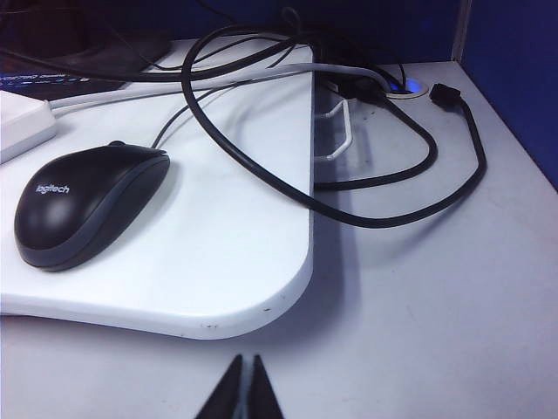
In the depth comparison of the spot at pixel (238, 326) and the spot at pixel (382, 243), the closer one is the spot at pixel (238, 326).
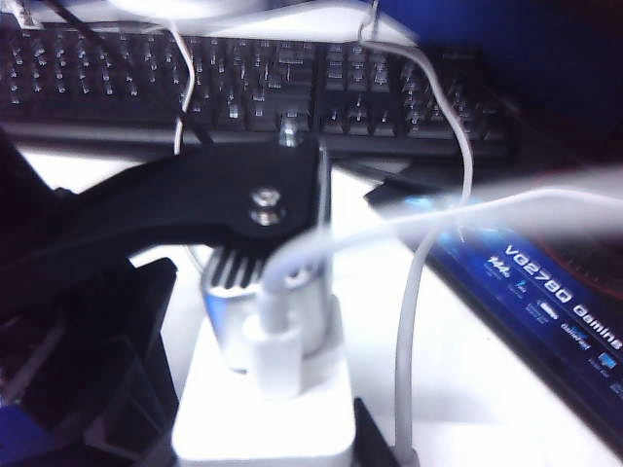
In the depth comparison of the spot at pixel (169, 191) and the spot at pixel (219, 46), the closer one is the spot at pixel (169, 191).
